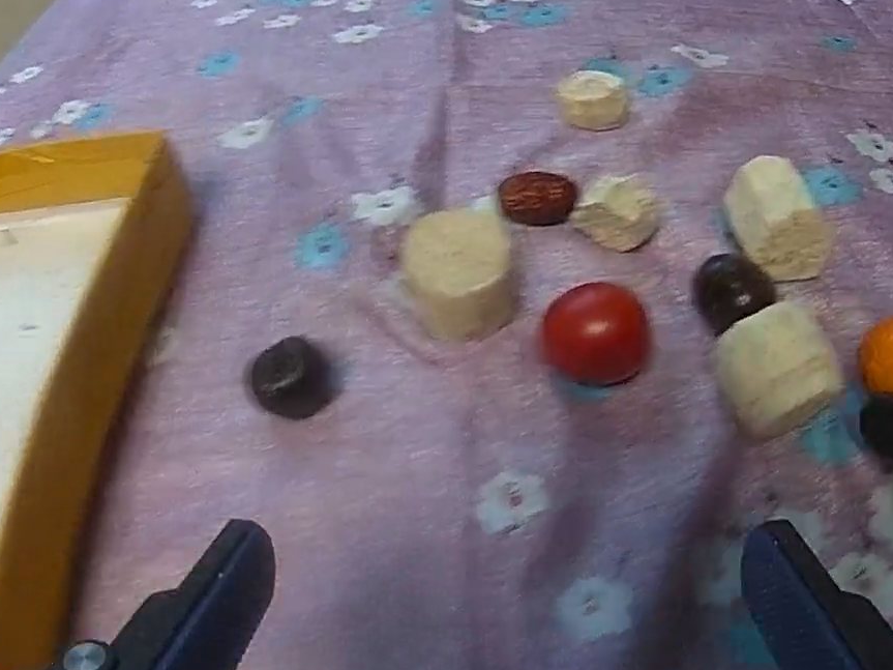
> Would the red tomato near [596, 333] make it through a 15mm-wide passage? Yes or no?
no
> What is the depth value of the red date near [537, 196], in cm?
21.3cm
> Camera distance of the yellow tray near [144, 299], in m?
0.203m
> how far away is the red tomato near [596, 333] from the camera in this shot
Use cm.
17.3cm
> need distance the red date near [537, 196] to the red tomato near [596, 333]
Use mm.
64mm
